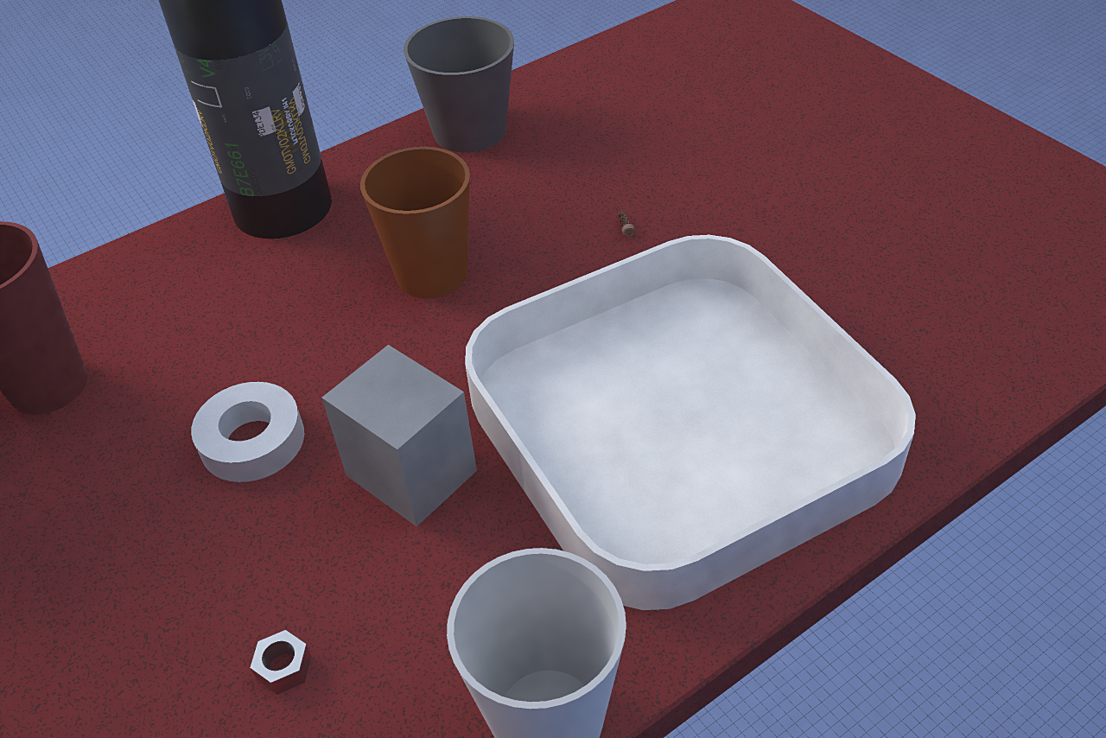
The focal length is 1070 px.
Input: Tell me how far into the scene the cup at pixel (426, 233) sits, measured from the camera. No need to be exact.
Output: about 27 inches
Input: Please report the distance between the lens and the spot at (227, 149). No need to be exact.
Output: about 29 inches
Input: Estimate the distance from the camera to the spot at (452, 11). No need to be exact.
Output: about 114 inches
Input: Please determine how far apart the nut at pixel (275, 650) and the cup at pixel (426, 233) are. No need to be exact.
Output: about 11 inches
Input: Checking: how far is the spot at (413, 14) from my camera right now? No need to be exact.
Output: about 114 inches
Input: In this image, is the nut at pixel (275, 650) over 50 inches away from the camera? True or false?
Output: false
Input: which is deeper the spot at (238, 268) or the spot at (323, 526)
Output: the spot at (238, 268)
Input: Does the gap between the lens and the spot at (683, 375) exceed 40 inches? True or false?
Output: false
